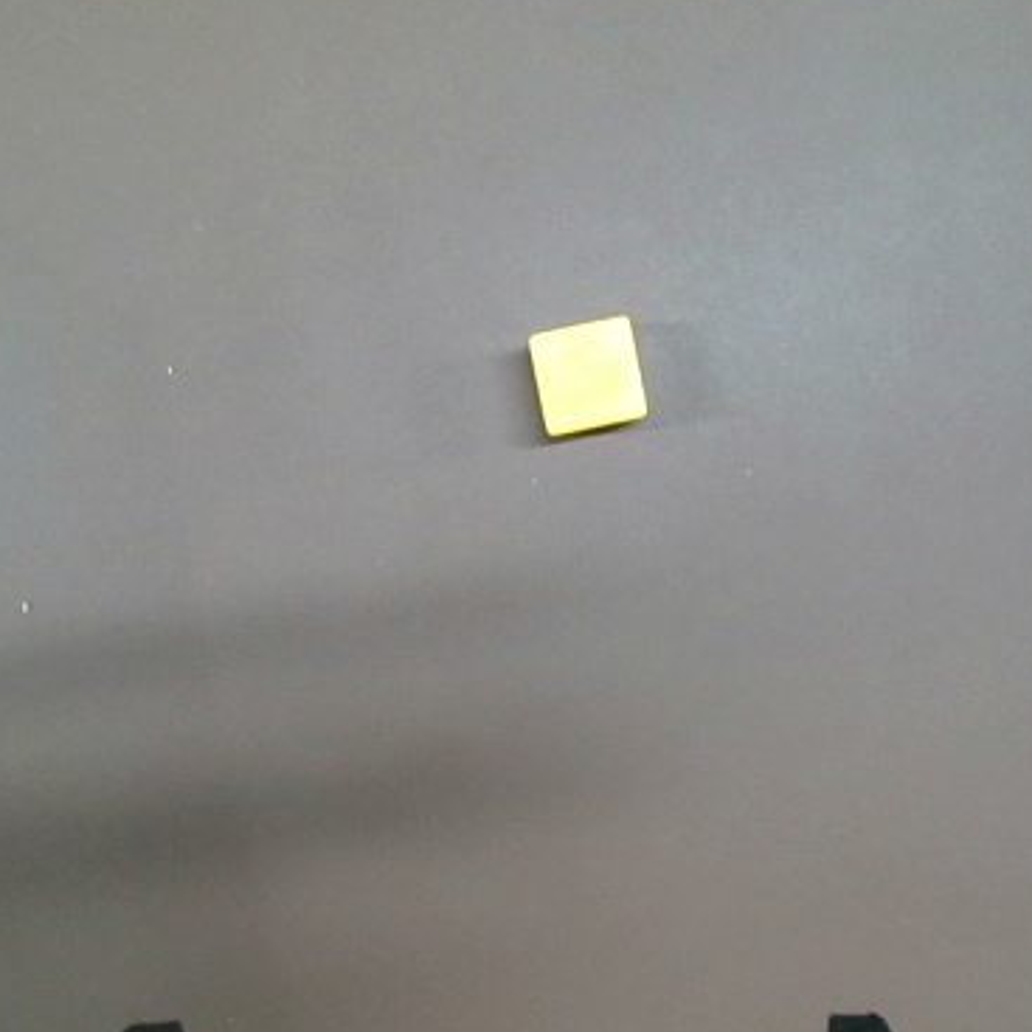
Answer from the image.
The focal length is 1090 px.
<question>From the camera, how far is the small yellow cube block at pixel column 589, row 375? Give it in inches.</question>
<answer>20.8 in from the camera.</answer>
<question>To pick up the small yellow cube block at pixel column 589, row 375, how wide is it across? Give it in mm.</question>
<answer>50 mm</answer>
